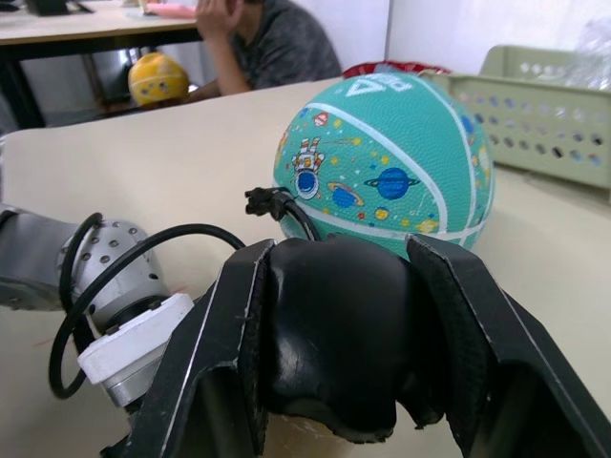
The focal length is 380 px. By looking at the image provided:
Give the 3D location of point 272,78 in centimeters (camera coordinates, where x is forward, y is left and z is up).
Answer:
(105.1, 9.3, 42.0)

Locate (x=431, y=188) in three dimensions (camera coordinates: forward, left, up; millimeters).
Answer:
(232, -80, 24)

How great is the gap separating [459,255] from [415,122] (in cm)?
18.5

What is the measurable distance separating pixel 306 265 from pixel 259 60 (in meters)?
1.15

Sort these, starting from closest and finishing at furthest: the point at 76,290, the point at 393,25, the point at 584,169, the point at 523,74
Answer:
the point at 76,290 → the point at 584,169 → the point at 523,74 → the point at 393,25

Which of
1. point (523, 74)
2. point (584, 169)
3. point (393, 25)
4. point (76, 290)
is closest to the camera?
point (76, 290)

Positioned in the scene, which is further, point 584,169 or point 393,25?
point 393,25

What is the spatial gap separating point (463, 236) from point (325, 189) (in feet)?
0.34

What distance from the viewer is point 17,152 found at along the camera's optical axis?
59.1 centimetres

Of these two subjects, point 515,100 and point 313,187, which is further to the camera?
point 515,100

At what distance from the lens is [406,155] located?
23.2cm

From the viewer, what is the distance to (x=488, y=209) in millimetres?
264

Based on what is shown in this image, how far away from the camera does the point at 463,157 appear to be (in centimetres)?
24.1

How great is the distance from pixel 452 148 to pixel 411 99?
0.140ft

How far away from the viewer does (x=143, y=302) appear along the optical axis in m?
0.23

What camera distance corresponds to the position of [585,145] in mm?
416

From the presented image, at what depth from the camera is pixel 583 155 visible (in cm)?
42.0

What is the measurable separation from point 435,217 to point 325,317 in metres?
0.19

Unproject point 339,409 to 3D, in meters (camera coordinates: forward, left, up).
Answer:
(0.060, -0.006, -0.030)

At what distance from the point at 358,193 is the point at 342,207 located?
14 mm

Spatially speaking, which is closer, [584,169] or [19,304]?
[19,304]

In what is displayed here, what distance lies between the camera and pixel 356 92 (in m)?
0.26

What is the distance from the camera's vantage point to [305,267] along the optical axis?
0.253 ft
